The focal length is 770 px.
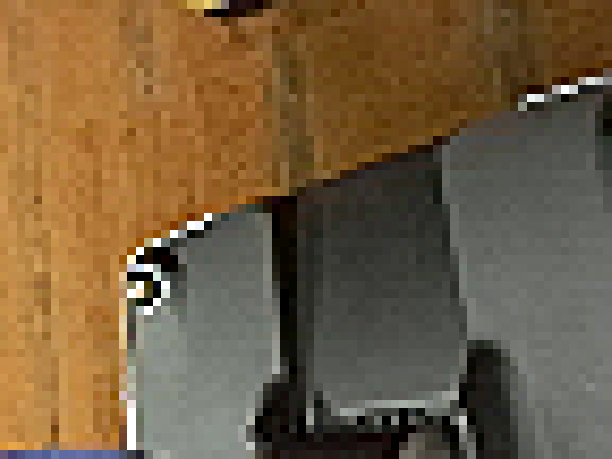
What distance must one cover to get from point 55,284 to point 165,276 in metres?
0.637

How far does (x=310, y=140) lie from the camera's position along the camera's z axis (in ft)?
3.447

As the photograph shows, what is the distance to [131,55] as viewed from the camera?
1.279 meters

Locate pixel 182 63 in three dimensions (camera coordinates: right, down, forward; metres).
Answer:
(-0.194, -0.261, 1.205)

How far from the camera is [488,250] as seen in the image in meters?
0.604

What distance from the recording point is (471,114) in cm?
91.6

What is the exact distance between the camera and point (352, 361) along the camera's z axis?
27.73 inches

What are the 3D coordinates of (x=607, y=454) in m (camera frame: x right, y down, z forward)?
(0.206, 0.155, 0.529)

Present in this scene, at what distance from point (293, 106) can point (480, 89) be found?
0.898 ft

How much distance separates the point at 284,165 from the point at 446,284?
463 millimetres

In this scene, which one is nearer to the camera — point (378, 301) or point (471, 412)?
point (471, 412)

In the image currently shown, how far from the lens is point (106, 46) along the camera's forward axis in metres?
1.320

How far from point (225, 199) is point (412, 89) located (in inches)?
13.17

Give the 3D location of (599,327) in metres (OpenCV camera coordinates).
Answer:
(0.206, 0.069, 0.546)

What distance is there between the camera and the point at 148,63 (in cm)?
125.1

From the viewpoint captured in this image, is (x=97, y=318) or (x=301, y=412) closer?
(x=301, y=412)

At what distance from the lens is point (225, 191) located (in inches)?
44.91

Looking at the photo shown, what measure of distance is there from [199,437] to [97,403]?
58.1 centimetres

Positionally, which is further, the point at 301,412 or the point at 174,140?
the point at 174,140

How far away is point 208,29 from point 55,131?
40.1 centimetres

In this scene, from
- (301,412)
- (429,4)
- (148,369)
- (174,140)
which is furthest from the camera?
(174,140)

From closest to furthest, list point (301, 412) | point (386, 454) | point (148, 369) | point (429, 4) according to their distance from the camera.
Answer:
point (386, 454) < point (301, 412) < point (148, 369) < point (429, 4)

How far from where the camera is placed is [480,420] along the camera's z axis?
1.821 ft
